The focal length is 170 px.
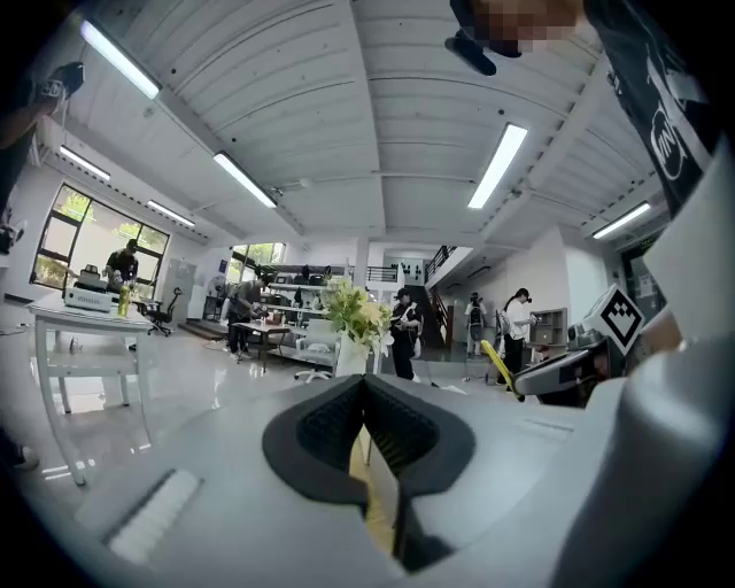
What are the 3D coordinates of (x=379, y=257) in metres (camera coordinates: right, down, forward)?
(0.539, -1.072, 5.461)

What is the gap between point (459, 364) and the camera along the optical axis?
10.020 ft

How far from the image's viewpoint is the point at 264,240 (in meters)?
4.17

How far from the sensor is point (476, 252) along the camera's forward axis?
11.717 feet

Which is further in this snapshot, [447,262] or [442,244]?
[447,262]

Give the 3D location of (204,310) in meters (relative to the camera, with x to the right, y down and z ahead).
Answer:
(-4.972, 0.618, 4.329)

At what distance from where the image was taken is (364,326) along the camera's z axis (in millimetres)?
390

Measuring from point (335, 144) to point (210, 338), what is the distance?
4764mm

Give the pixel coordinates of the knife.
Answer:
[497,363]

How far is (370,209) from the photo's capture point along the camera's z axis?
3.05m

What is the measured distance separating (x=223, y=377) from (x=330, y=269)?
2365mm

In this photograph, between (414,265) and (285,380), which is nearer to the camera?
(285,380)

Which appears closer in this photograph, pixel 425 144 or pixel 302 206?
pixel 425 144

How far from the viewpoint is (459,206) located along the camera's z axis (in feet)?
8.46

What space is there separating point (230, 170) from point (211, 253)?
4.21 meters

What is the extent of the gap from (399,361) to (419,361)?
0.91m

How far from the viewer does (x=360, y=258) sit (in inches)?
138.66

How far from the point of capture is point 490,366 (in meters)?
2.88
